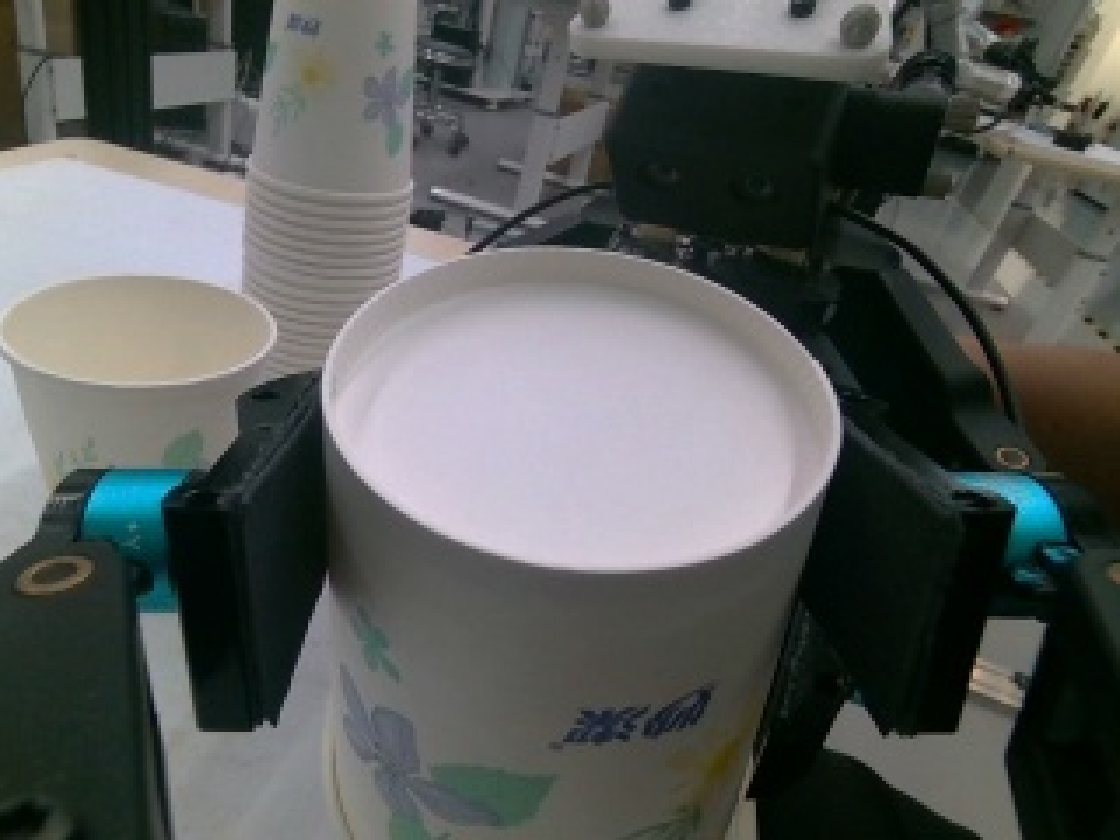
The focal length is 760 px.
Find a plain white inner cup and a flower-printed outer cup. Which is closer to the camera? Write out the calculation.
Plain white inner cup: at (582, 411), depth ≈ 7.5 cm
Flower-printed outer cup: at (330, 141), depth ≈ 29.5 cm
Comparison: 7.5 < 29.5
Closer to the camera: plain white inner cup
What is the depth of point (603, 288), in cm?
8.9
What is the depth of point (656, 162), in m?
0.14
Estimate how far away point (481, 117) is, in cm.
393.3
